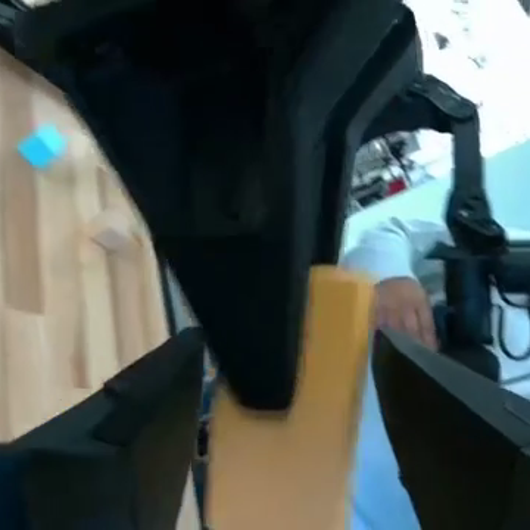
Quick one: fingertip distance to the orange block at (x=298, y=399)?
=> 13 mm.
